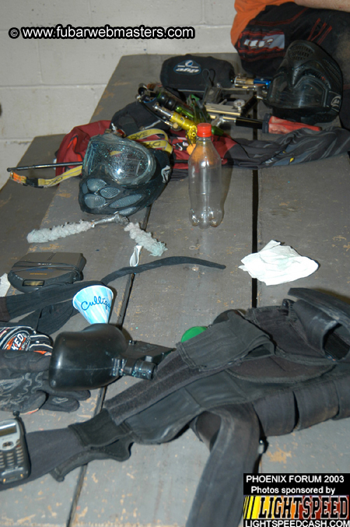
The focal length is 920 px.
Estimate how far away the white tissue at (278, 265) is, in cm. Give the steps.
Endpoints: (239, 267), (318, 264)
Real size ~ 15.8 cm
Apparent size = sqrt((318 - 239)**2 + (267 - 264)**2) = 79 px
Distance = focal length * real size / apparent size = 920 * 15.8 / 79 = 184.0 cm
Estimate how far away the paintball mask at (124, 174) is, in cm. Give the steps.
Endpoints: (81, 174), (170, 174)
Real size ~ 20.6 cm
Apparent size = 170 - 81 = 89 px
Distance = focal length * real size / apparent size = 920 * 20.6 / 89 = 212.9 cm
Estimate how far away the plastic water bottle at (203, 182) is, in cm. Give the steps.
Endpoints: (203, 123), (207, 227)
Real size ~ 22.6 cm
Apparent size = sqrt((207 - 203)**2 + (227 - 123)**2) = 104 px
Distance = focal length * real size / apparent size = 920 * 22.6 / 104 = 199.9 cm
